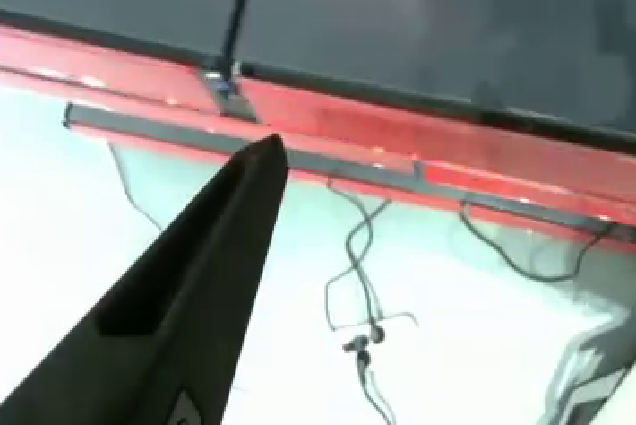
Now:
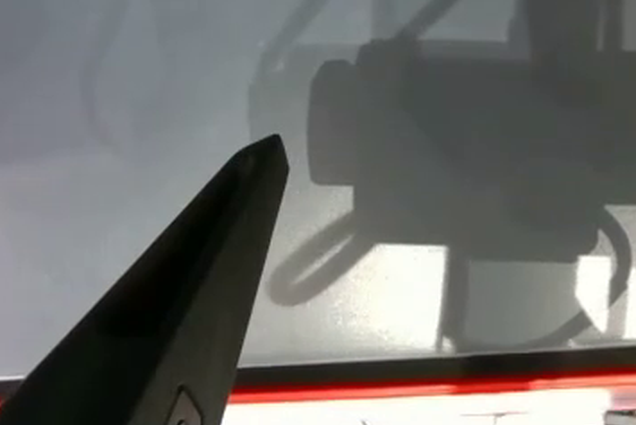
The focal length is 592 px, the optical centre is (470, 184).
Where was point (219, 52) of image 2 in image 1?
out of view
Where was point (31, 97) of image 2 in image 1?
out of view
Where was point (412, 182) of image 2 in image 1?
out of view
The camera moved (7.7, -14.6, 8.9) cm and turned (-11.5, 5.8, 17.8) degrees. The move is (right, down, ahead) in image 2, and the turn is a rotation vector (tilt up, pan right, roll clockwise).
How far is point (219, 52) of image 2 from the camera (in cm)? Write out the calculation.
Match in image 1: out of view, so can't triangulate
Estimated depth ≈ 16.2 cm
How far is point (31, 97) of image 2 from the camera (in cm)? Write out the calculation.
Match in image 1: out of view, so can't triangulate
Estimated depth ≈ 16.6 cm
